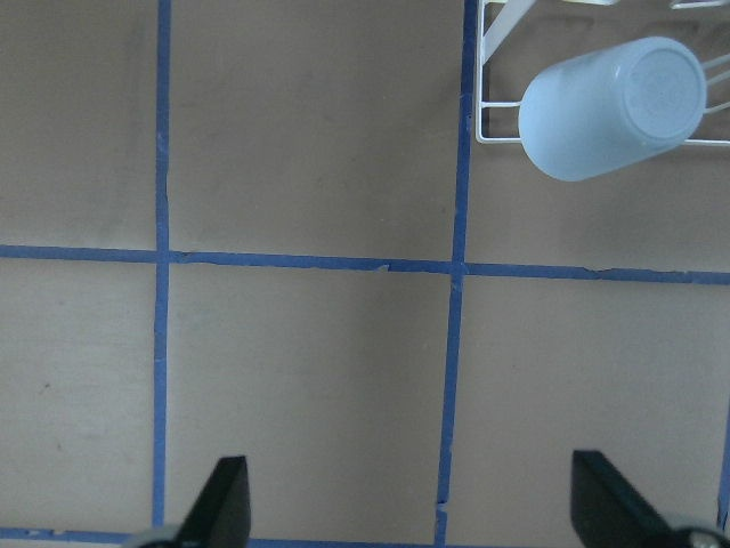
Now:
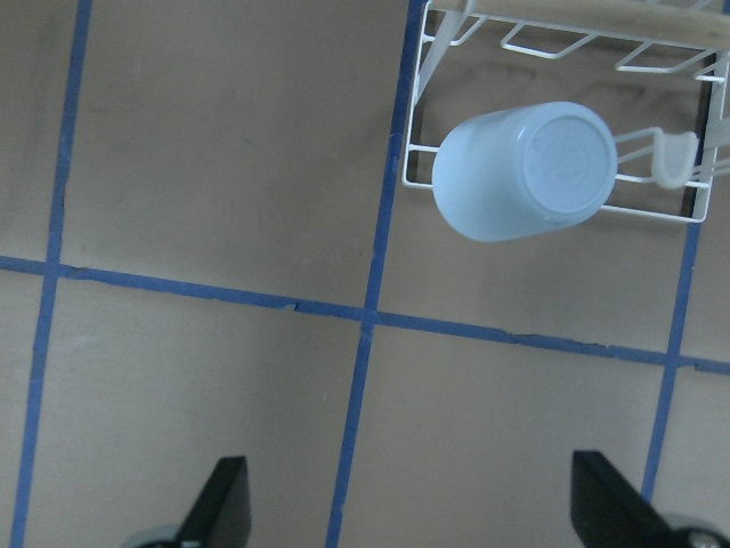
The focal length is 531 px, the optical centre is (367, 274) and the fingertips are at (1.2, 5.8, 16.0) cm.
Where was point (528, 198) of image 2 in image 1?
[631, 128]
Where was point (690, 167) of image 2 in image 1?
out of view
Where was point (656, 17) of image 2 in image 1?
out of view
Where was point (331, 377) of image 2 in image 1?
[428, 328]
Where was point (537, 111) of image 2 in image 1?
[631, 47]
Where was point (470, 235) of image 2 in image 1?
[560, 177]
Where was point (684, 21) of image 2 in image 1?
out of view
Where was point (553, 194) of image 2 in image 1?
[653, 122]
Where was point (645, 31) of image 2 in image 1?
out of view
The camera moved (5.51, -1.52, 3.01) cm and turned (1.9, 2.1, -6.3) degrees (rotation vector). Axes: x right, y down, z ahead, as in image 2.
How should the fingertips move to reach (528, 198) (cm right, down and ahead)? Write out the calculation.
In image 1: (631, 128)
Lens distortion: small
Without the rotation = (631, 128) rotated by (-1.9, -2.1, 6.3) degrees = (618, 177)
Parallax in x = 618 - 528 = 90 px
Pixels from centre = 618 - 367 = 251 px
Depth = (focal length · move right - pixels from centre · move ahead) / parallax = (531 · 5.51 - 251 · 3.01) / 90 = (2925.81 - 755.51) / 90 = 2170.3 / 90 = 24.1 cm
Right of the camera = (x - centre x) · depth / focal length = (528 - 367) · 24.1 / 531 = 7.3 cm
Down from the camera = (y - centre y) · depth / focal length = (198 - 274) · 24.1 / 531 = -3.4 cm
Offset = (right, down, depth) - fingertips = (7.3, -3.4, 24.1) - (1.2, 5.8, 16.0) = (6.1, -9.2, 8.1) cm
Would closing now pinch that exact spot? no
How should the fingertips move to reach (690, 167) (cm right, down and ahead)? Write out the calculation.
In image 1: out of view, so can't triangulate
Estimated depth ≈ 24.7 cm
Right of the camera = (x - centre x) · depth / focal length = (690 - 367) · 24.7 / 531 = 15.0 cm
Down from the camera = (y - centre y) · depth / focal length = (167 - 274) · 24.7 / 531 = -5.0 cm
Offset = (right, down, depth) - fingertips = (15.0, -5.0, 24.7) - (1.2, 5.8, 16.0) = (13.8, -10.8, 8.7) cm
Would closing now pinch that exact spot? no
